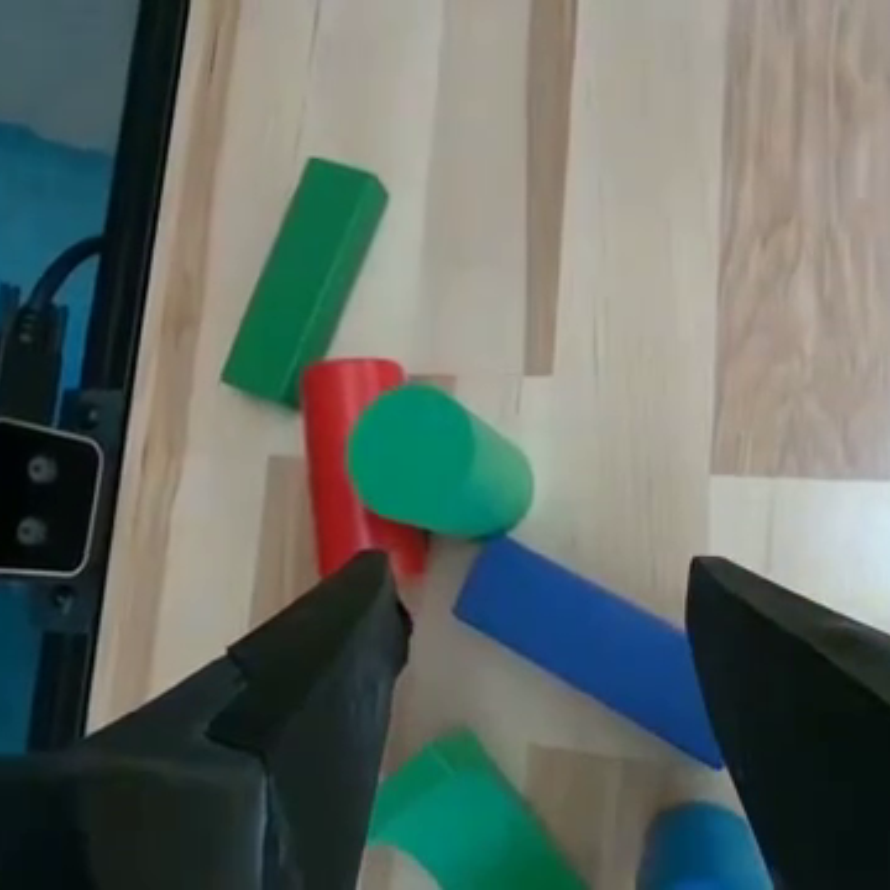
| gripper advance to level with the blue bar located at (594, 648) | 7.1 cm |
| the green cylinder lateral displacement from the gripper axis | 1.7 cm left |
| remaining stroke from fingertips to the green cylinder | 6.1 cm |
| the green bar located at (305, 280) alignment move from the gripper's centerline | 6.0 cm left, then 1.8 cm up |
| horizontal and vertical gripper correction for the blue bar located at (594, 648) | 1.9 cm right, then 5.9 cm down |
| the green bar located at (305, 280) along-axis offset from fingertips | 14.5 cm |
